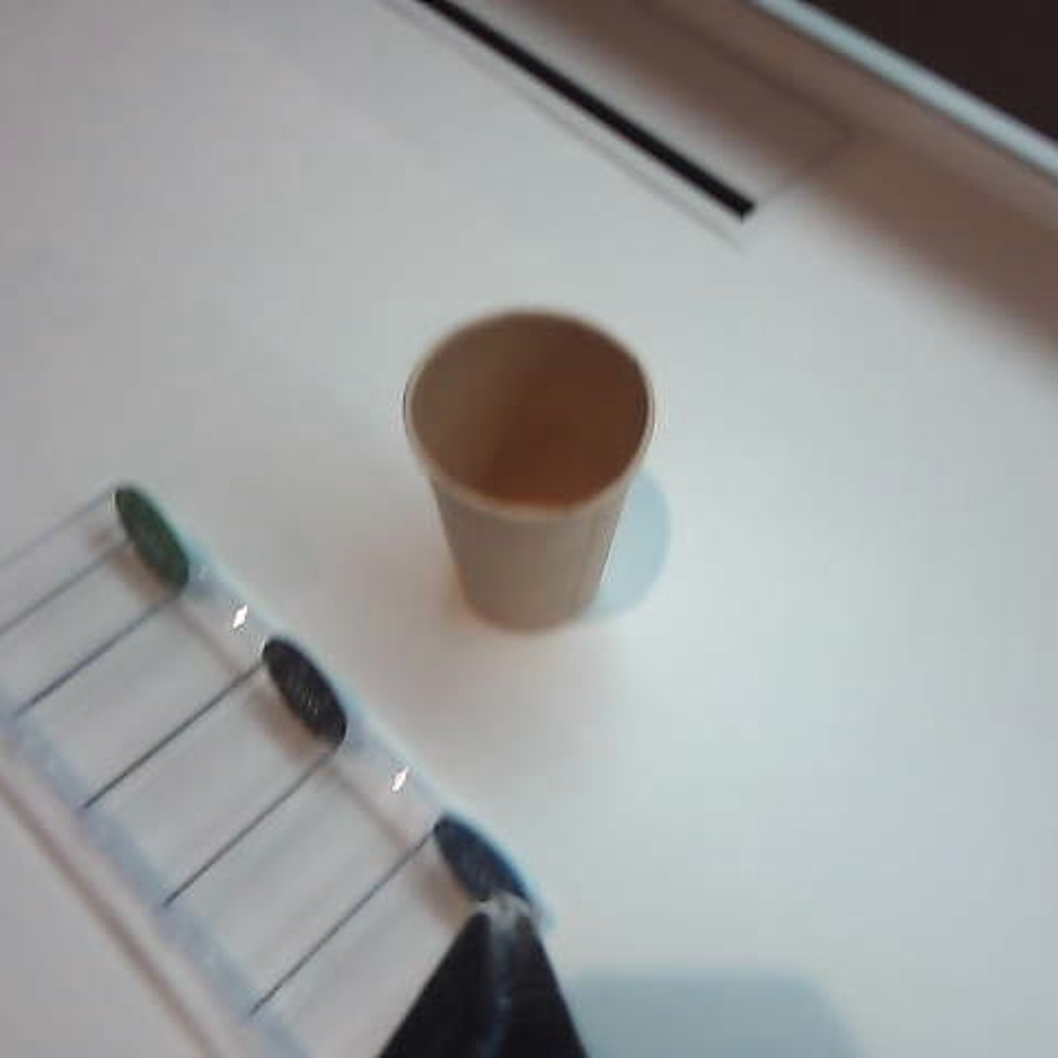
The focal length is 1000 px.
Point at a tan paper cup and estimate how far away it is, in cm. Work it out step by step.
Location: (530, 413)
Edge pixels: (495, 317), (593, 593)
Apparent size = sqrt((593 - 495)**2 + (593 - 317)**2) = 293 px
Physical size ~ 9.9 cm
Distance = focal length * physical size / apparent size = 1000 * 9.9 / 293 = 33.8 cm
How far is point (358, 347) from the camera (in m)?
0.424
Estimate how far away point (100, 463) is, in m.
0.384
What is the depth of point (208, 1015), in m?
0.283
